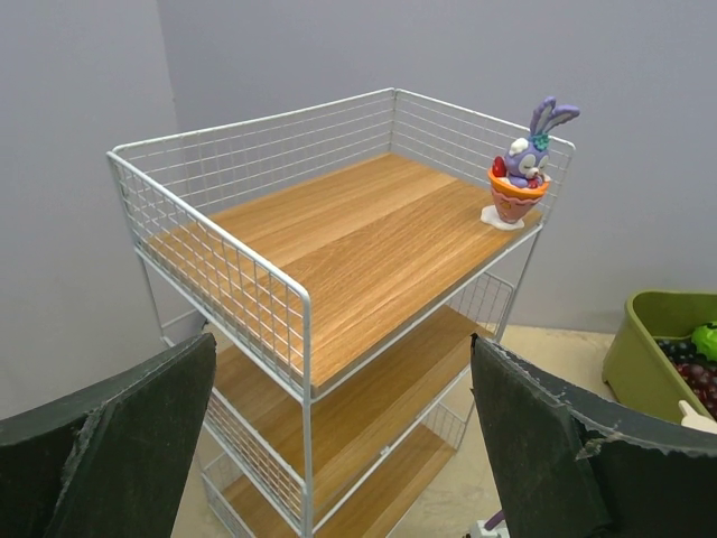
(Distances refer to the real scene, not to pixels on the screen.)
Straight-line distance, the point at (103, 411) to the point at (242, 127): 11.9 in.
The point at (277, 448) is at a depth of 14.8 in.
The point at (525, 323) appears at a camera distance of 35.3 in.
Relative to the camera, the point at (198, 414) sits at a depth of 5.2 in.
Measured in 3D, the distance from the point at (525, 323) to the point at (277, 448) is 26.1 in.
